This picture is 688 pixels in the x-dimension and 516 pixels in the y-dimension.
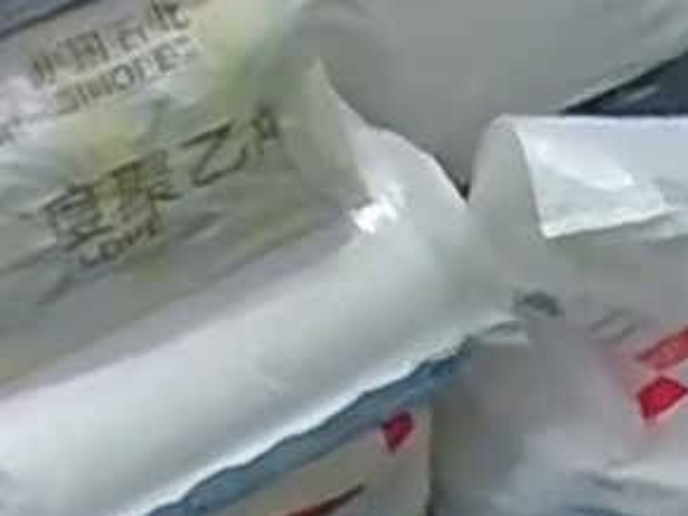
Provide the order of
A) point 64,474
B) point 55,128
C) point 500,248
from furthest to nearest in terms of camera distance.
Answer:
point 500,248 → point 64,474 → point 55,128

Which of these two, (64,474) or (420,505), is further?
(420,505)

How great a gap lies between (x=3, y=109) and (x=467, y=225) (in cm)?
33.9

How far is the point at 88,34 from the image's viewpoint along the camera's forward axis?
0.892 m

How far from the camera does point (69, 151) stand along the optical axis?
89.4 cm

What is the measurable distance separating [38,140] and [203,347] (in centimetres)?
19.5

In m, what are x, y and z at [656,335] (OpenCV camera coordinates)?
(0.212, 0.053, 1.148)

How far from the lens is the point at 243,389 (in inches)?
40.66

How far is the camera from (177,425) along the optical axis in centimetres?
101.7

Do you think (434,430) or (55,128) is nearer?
(55,128)

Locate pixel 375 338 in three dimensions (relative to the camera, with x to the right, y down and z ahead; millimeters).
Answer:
(20, 51, 1066)

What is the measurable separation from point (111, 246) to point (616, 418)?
17.00 inches

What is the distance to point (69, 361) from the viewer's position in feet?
3.243

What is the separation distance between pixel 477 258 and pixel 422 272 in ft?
0.123

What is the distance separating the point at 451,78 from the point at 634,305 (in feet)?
0.679

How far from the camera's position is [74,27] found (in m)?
0.885

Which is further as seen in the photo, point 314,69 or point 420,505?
point 420,505

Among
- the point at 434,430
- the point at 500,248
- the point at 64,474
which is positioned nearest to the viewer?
the point at 64,474

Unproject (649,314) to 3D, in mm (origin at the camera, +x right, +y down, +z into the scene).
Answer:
(206, 38, 1142)

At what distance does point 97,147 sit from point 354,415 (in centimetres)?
29.8

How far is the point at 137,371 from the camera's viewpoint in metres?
1.003

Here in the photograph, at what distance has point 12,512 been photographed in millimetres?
968

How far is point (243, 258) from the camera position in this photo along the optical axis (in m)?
1.005
